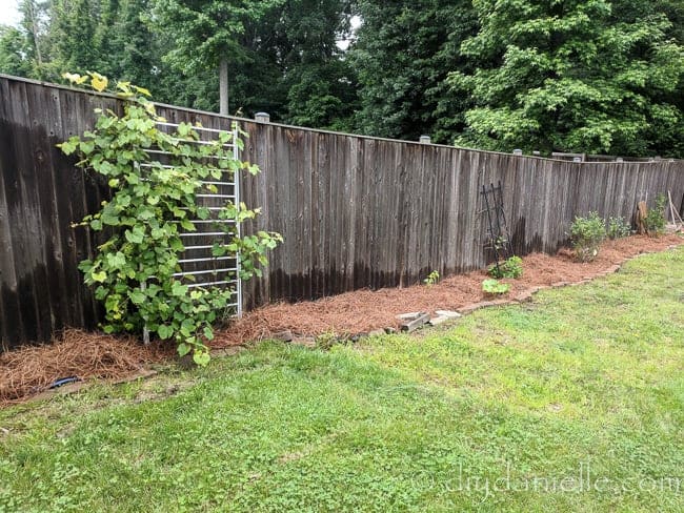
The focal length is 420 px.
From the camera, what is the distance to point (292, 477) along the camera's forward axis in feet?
6.20

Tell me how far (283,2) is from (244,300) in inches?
689

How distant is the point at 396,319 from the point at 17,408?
281cm

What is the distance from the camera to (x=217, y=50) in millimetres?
17875

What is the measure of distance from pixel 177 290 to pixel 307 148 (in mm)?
1863

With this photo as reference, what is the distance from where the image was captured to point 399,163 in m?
4.73

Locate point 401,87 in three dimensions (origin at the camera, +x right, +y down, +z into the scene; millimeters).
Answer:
(2211, -6282, 15688)

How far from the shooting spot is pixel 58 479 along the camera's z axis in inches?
70.9

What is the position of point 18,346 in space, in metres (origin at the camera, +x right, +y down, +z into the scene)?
(-2.01, 0.56, 2.62)

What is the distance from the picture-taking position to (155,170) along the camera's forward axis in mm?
2736

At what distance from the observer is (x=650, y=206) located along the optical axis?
9.64 metres

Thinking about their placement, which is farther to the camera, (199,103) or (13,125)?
(199,103)

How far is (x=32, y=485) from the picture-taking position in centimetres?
177

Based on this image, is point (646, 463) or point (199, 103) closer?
point (646, 463)

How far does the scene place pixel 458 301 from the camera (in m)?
4.71

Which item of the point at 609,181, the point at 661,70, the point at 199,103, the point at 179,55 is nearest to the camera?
the point at 609,181

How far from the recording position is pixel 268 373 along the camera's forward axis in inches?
110

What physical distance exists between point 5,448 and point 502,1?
11.3 meters

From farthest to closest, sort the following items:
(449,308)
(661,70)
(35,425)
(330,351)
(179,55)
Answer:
(179,55) > (661,70) > (449,308) > (330,351) > (35,425)

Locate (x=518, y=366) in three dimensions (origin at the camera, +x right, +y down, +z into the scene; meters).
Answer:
(1.31, 0.82, 3.14)

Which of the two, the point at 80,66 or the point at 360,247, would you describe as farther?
the point at 80,66

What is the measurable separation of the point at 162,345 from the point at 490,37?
1110 cm

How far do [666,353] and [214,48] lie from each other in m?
18.8
